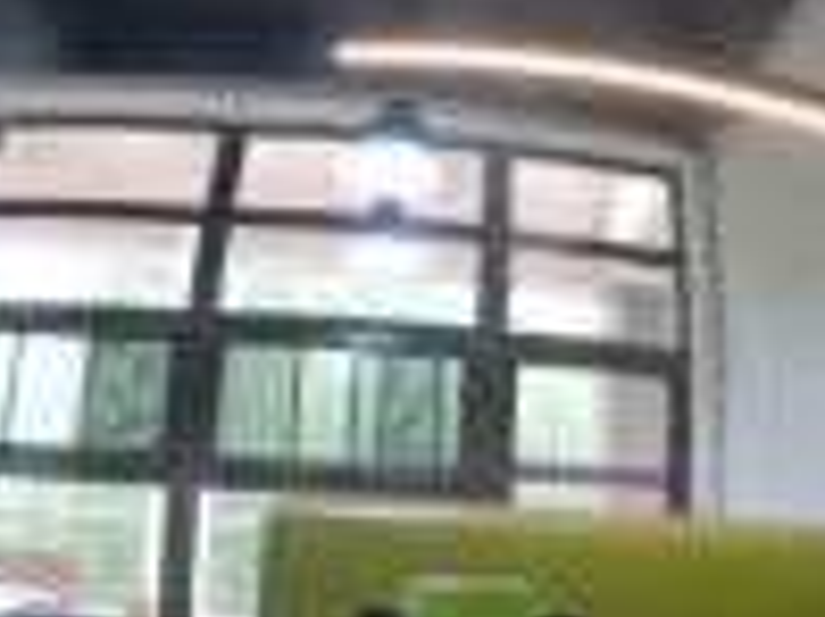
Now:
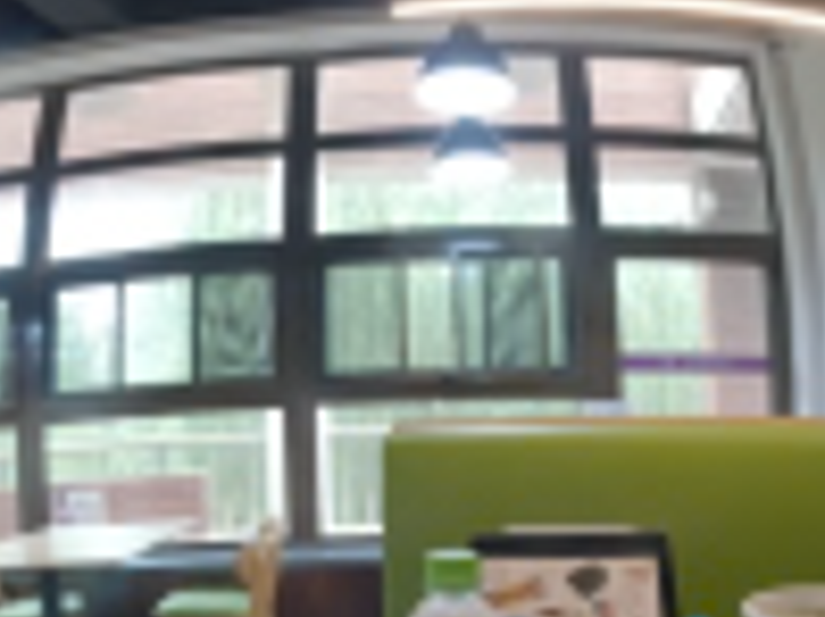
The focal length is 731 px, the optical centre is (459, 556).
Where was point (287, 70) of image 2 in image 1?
[217, 139]
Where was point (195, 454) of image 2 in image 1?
[75, 528]
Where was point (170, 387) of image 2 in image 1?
[57, 451]
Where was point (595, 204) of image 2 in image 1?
[504, 308]
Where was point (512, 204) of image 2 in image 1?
[420, 300]
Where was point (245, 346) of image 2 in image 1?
[136, 420]
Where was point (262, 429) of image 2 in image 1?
[144, 507]
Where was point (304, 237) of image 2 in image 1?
[209, 311]
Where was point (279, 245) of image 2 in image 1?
[183, 317]
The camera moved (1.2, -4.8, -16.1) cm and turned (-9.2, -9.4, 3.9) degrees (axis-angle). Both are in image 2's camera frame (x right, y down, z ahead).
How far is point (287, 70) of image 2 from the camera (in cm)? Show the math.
Same point in image 1: (217, 139)
Lens distortion: too large to triangulate
Depth ≈ 281.7 cm
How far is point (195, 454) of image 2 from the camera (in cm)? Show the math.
Same point in image 1: (75, 528)
Lens distortion: too large to triangulate
Depth ≈ 306.9 cm
